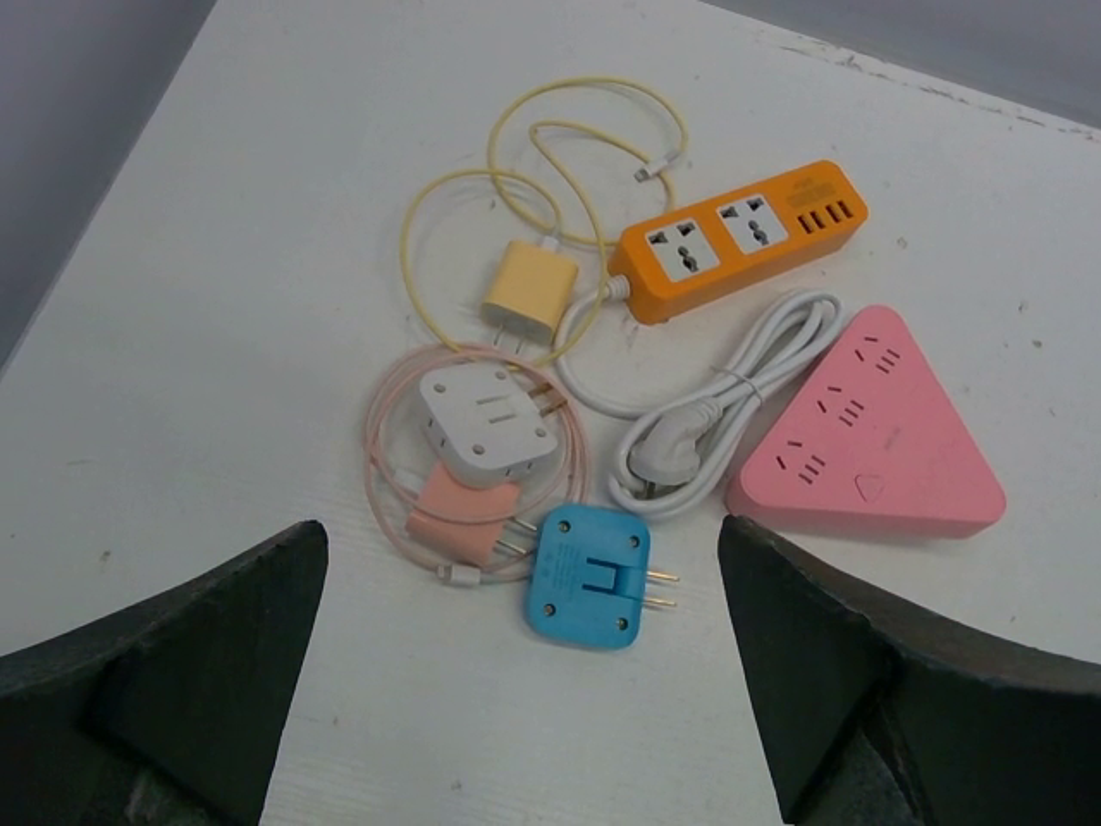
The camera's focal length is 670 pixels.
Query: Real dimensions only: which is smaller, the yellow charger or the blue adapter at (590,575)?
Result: The yellow charger.
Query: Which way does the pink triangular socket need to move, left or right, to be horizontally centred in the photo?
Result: Left.
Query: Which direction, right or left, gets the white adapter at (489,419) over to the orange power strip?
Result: Right.
